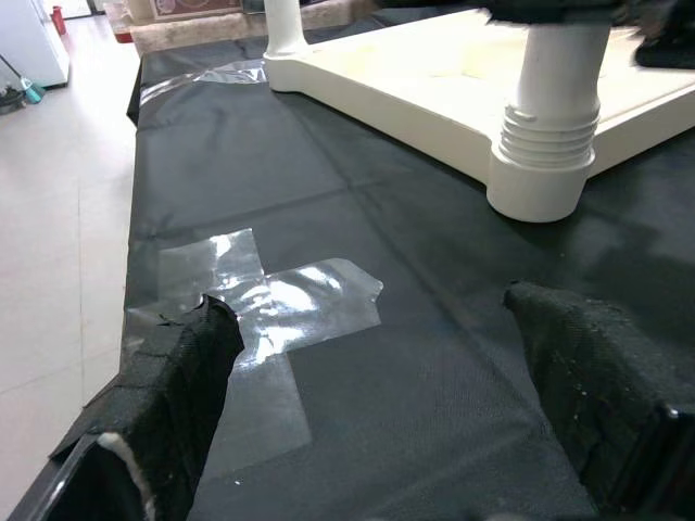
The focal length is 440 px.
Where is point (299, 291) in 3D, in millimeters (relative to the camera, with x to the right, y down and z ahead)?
(-26, 16, 223)

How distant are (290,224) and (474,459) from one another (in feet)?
0.567

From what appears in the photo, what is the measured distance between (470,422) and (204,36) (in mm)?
993

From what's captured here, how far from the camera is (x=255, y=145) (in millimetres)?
370

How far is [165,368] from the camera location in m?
0.071

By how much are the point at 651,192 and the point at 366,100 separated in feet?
0.726

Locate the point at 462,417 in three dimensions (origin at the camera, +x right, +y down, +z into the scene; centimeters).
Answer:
(4.2, 5.9, 16.2)

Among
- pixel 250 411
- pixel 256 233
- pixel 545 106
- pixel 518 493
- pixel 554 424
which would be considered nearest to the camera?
pixel 554 424

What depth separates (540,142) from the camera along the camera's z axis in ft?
0.746

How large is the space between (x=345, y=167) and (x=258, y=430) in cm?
21.2

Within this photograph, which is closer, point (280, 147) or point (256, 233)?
point (256, 233)

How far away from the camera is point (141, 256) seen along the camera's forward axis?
25.7 cm

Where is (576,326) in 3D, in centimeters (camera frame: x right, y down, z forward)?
(4.0, 1.2, 7.8)

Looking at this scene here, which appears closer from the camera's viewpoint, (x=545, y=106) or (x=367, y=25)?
(x=545, y=106)

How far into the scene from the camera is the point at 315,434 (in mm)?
161

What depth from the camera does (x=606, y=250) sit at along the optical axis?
0.232 meters

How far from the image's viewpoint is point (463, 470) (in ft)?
0.482

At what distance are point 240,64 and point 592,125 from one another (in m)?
0.460

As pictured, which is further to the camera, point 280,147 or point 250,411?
point 280,147

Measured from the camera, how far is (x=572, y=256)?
22.9cm

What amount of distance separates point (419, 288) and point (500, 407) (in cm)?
7.2

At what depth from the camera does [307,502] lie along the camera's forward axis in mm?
143

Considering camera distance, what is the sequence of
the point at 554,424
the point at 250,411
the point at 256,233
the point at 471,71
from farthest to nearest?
the point at 471,71 → the point at 256,233 → the point at 250,411 → the point at 554,424
